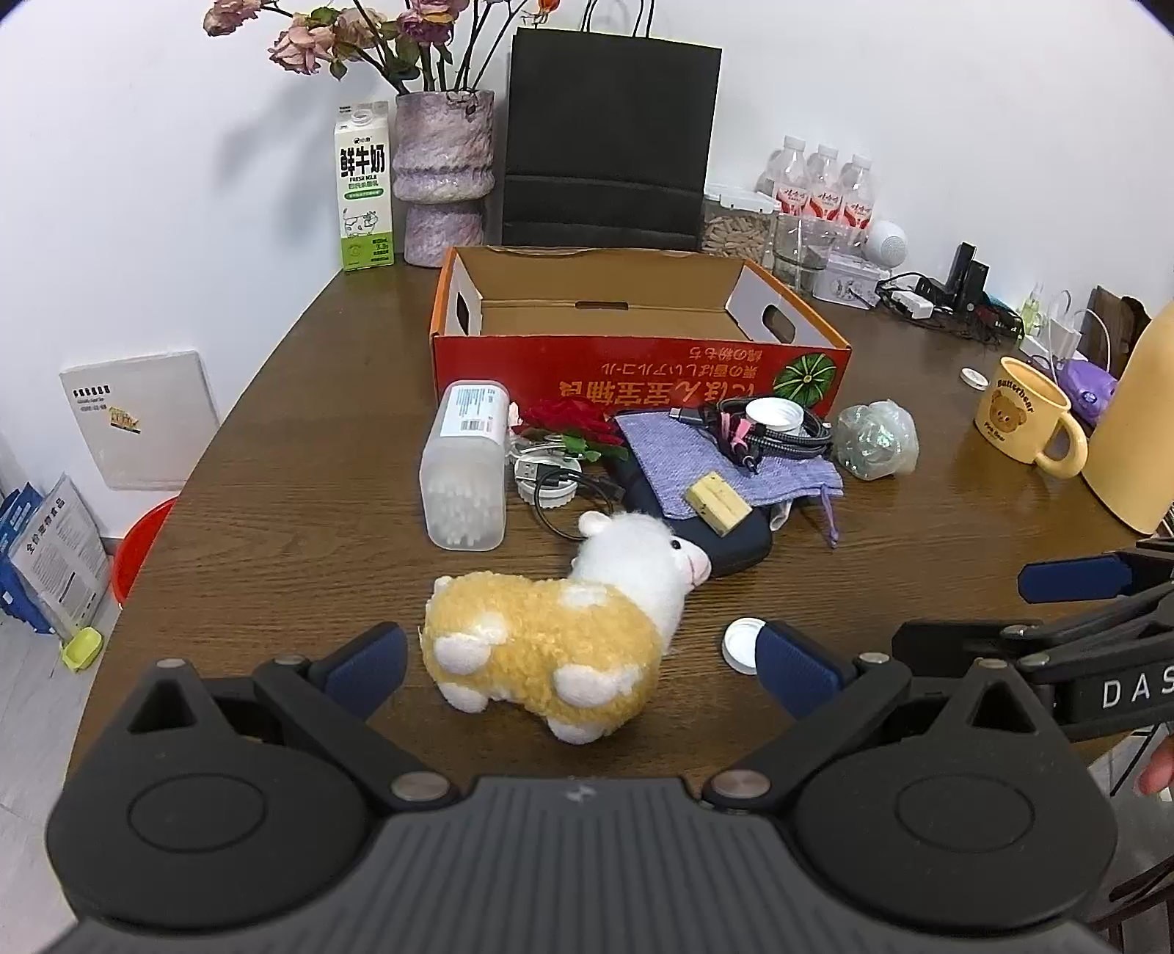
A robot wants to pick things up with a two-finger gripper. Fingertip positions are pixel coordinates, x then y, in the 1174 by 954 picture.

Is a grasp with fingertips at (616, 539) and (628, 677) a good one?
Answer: No

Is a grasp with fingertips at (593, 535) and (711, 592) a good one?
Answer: No

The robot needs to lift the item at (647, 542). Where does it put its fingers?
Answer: [[538, 572], [699, 655]]

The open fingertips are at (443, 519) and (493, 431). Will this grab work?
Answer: No

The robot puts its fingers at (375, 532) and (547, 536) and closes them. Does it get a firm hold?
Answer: No

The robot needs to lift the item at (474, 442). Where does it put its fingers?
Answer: [[406, 453], [542, 465]]

